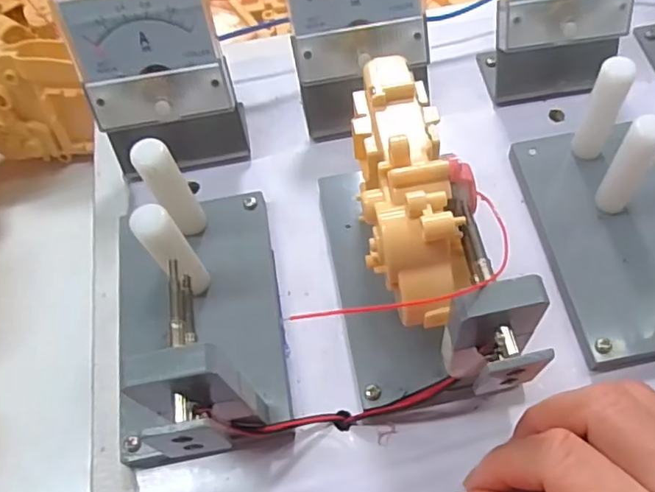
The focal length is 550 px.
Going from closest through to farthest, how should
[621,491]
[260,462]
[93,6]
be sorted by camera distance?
1. [621,491]
2. [260,462]
3. [93,6]

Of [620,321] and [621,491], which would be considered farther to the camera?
[620,321]

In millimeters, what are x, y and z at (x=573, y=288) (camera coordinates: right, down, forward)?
(109, 19, 235)

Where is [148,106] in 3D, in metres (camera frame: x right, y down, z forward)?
(-0.082, -0.063, 0.280)

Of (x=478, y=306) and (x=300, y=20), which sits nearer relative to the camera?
(x=478, y=306)

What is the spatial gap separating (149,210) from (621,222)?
0.671 ft

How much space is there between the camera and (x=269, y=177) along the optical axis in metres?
0.299

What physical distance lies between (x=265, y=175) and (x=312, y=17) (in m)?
0.078

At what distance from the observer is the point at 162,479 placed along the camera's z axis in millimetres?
223

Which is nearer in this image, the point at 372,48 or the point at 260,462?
the point at 260,462

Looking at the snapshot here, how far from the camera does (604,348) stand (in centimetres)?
21.9

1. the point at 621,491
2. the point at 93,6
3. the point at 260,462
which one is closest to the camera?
the point at 621,491

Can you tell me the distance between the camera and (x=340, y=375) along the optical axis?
9.36 inches

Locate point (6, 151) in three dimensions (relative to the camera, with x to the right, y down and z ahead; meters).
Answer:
(-0.208, -0.059, 0.396)

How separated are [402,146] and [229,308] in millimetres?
112

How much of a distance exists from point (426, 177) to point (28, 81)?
0.285 m

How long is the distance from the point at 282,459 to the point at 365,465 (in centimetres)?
3.4

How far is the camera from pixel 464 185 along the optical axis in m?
0.189

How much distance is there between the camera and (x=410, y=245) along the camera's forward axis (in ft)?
0.596

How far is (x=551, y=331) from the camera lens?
0.782 ft

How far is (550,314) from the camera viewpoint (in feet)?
0.792

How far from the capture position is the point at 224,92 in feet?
0.912
